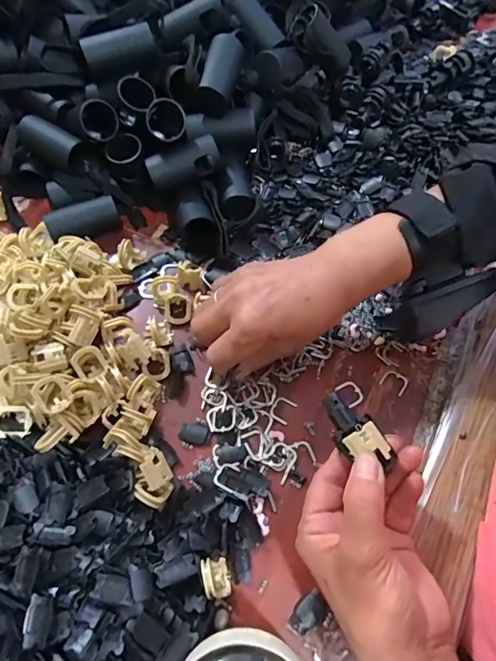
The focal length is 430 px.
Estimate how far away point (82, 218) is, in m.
0.358
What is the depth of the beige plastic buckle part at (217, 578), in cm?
25.8
